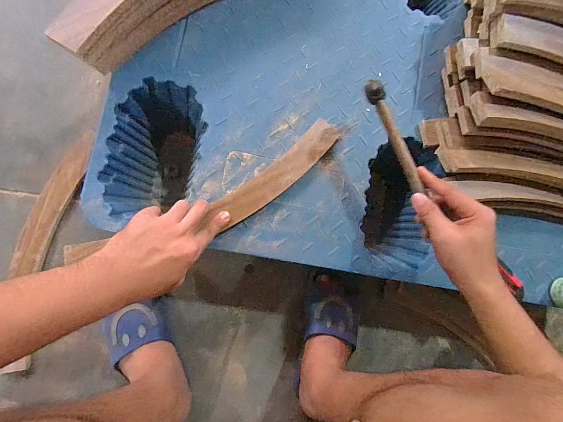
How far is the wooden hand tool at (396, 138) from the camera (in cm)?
41.0
